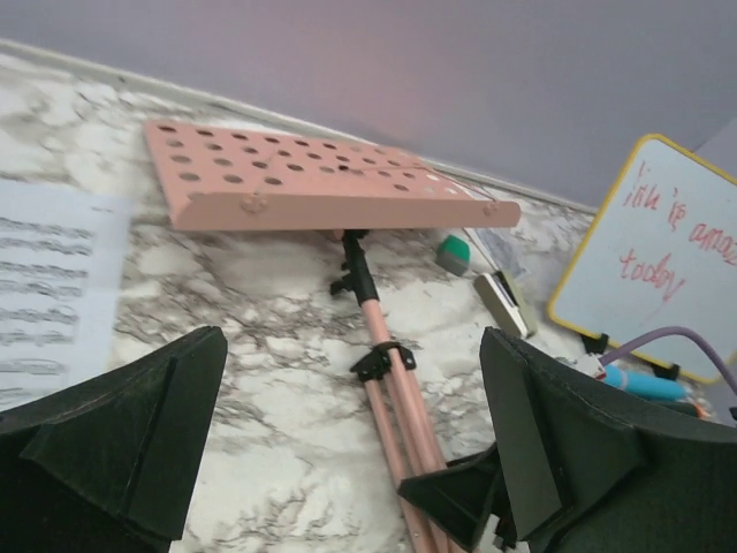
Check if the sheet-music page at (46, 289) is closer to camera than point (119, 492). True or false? False
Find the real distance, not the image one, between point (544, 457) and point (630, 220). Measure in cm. 61.5
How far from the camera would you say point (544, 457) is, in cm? 9.6
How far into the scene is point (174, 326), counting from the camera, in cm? 41.8
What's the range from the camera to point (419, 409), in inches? 16.4
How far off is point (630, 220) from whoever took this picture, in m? 0.610
